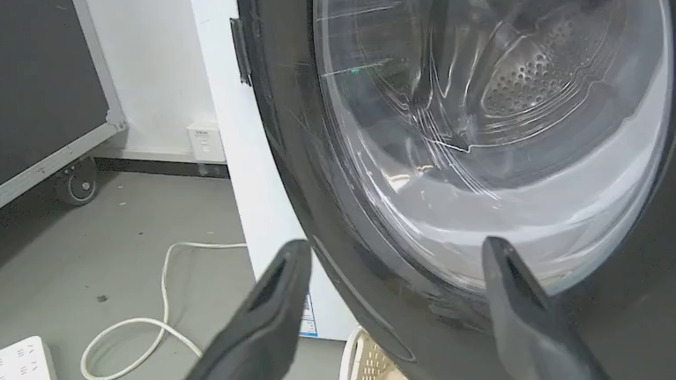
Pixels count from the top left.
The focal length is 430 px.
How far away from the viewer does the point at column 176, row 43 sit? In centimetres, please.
approx. 112.2cm

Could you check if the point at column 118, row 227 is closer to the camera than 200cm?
yes

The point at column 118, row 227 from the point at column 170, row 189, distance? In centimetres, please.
approx. 18.4cm

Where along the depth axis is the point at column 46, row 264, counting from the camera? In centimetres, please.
approx. 99.9cm

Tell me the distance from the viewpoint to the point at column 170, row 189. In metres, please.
approx. 1.246m

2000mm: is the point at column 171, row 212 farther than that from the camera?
no

